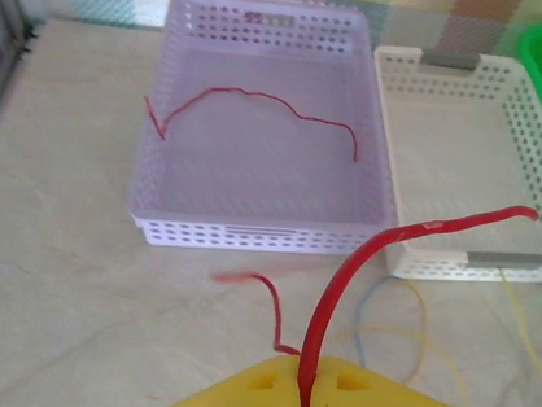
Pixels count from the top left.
<question>Now determine: the surface at 143,70 or the surface at 267,310, which is farther from the camera?</question>
<answer>the surface at 143,70</answer>
<question>camera to the surface at 307,283 distance pls
No need to be exact.</question>
<answer>54 centimeters</answer>
<question>Q: distance between the surface at 267,310 and the surface at 90,281? No need to be exact.</question>
<answer>18 centimeters</answer>
<question>Quick check: how far is the surface at 333,60 from the surface at 55,197? No need to be exact.</question>
<answer>41 centimeters</answer>
<question>Using depth, how far is the surface at 127,13 from the surface at 307,283? No need to be exact.</question>
<answer>46 centimeters</answer>
<question>camera to the surface at 127,13 distance pls
No need to be exact.</question>
<answer>72 centimeters</answer>
<question>Guess how far the surface at 90,281 is from the lens. No need to be exact.</question>
<answer>52 centimeters</answer>
